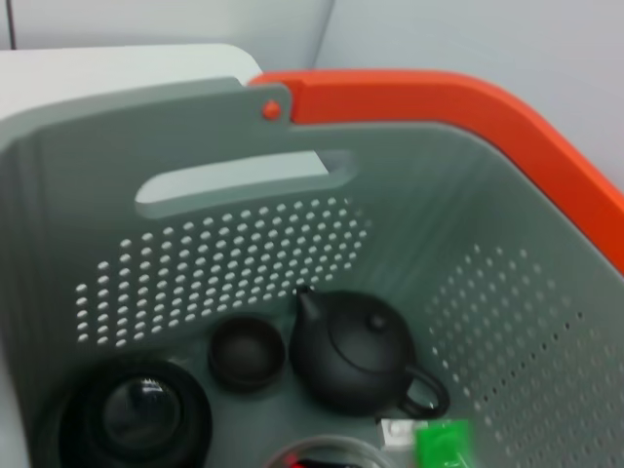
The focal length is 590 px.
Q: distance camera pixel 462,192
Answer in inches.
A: Depth: 13.0 inches.
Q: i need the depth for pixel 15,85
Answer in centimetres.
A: About 48.7 centimetres from the camera.
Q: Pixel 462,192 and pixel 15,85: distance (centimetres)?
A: About 37.7 centimetres apart.
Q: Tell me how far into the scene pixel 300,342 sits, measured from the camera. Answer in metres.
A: Roughly 0.357 metres from the viewpoint.
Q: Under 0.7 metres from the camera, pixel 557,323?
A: Yes.
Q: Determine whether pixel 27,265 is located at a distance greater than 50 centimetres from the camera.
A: No.
